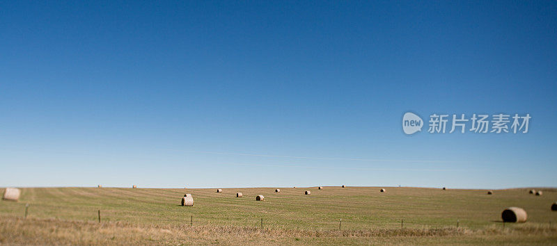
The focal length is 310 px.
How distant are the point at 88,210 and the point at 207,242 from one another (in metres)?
10.3

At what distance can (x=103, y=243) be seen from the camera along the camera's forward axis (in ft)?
68.2

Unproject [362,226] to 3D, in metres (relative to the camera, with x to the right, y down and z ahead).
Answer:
(8.18, 10.14, 30.27)

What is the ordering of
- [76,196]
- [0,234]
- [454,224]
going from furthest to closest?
[76,196] → [454,224] → [0,234]

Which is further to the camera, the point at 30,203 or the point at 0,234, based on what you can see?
the point at 30,203

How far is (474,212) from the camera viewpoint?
21.8 m

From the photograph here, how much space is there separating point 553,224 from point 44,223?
31328 mm

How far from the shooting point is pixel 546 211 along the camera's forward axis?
58.3 ft

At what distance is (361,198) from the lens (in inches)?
2425

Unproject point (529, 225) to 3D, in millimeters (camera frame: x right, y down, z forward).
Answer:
(14610, 5978, 18078)

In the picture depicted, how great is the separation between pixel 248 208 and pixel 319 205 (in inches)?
486

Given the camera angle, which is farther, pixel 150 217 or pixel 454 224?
pixel 150 217

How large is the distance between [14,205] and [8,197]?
0.94 meters

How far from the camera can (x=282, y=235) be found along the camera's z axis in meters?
27.9

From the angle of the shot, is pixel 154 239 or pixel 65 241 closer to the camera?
pixel 65 241

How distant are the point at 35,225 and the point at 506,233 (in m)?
29.9

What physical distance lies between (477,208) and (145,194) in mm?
49848

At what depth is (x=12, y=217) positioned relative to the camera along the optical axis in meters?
21.3

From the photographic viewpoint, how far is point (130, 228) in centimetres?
2472

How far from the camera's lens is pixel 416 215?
97.8 ft

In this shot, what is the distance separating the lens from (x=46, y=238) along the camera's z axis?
19766 millimetres

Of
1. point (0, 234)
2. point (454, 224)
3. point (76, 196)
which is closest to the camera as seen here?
point (0, 234)

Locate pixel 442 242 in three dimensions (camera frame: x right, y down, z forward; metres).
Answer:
(11.43, 8.32, 21.64)
